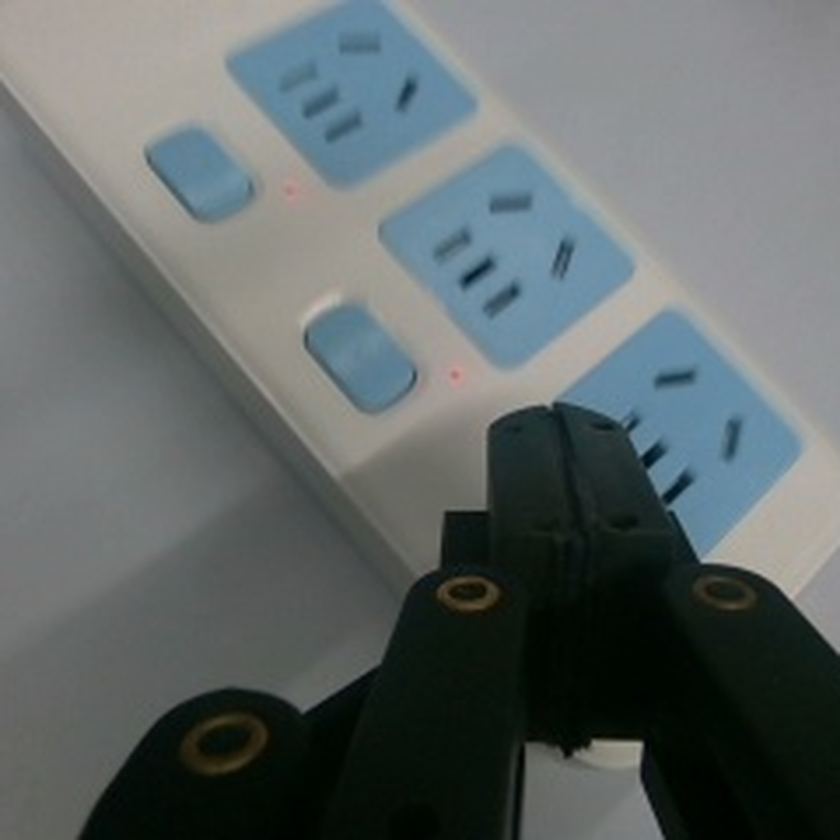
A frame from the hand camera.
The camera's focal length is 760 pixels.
the blue switch at (358,355) span across: 1.1 cm
the blue switch at (358,355) major axis length: 1.8 cm
